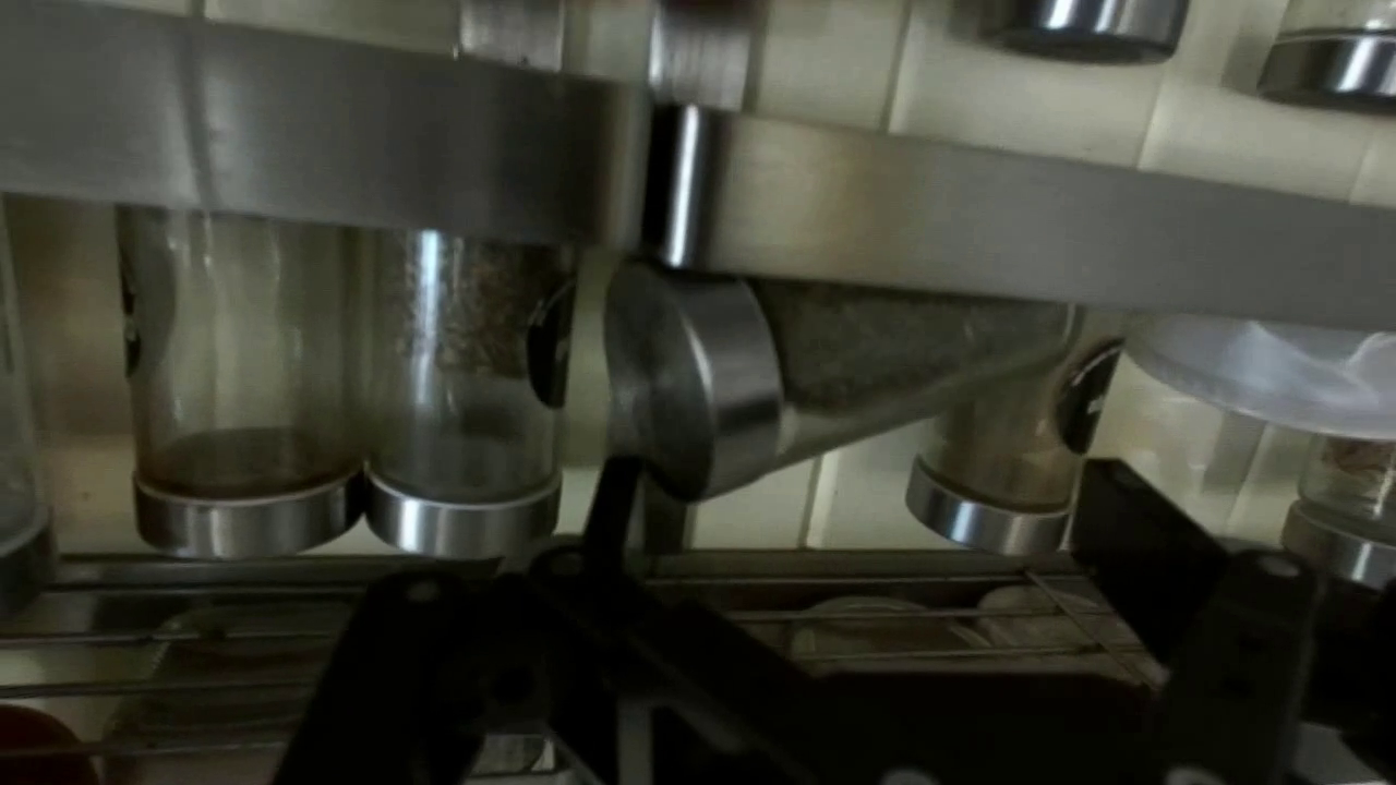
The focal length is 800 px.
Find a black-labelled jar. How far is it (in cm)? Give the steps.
Position in the image: (472, 296)
Opposite edges: (370, 390), (562, 403)
Size in pixels = √((562 - 370)² + (403 - 390)²) = 192 px
Physical size ≈ 4.0 cm
Depth = focal length · physical size / size in pixels = 800 · 4.0 / 192 = 16.7 cm
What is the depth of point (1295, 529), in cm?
24.3
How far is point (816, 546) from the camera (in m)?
0.255
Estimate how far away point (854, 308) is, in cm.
14.9
